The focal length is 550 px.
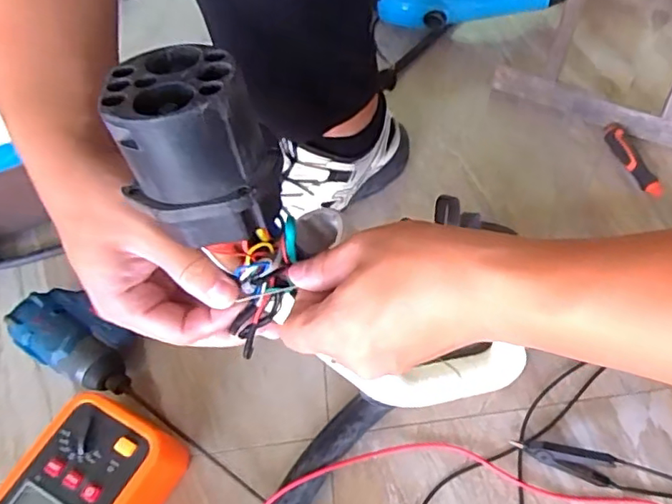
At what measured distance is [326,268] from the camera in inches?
11.87

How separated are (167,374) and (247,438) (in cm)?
10.5

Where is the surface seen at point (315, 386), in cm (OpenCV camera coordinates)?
(-1.8, 12.9, 52.1)

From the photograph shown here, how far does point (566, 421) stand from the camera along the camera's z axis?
456 millimetres

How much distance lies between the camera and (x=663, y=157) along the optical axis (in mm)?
584

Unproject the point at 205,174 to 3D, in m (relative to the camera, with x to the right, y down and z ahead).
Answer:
(-0.057, -0.034, 0.264)

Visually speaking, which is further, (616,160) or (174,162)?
(616,160)

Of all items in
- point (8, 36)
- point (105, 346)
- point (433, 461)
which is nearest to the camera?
point (8, 36)

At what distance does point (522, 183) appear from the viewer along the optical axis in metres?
0.59

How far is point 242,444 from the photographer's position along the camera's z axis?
0.51 meters

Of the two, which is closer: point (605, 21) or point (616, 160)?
point (616, 160)

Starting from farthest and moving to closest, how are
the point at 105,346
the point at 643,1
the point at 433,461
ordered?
the point at 643,1
the point at 105,346
the point at 433,461

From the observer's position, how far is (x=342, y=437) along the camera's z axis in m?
0.46

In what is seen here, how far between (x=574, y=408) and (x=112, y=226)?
394mm

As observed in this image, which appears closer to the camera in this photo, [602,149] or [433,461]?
[433,461]

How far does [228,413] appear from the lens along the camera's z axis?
523 millimetres

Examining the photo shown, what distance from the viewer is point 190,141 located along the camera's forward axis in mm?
250

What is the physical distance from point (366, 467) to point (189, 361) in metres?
0.21

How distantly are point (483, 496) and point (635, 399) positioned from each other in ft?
0.54

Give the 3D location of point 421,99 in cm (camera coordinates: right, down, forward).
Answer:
(10.7, -18.5, 68.4)

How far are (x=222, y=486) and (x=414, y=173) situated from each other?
37.9 cm

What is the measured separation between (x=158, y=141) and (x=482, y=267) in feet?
0.48

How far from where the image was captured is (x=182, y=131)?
0.25m
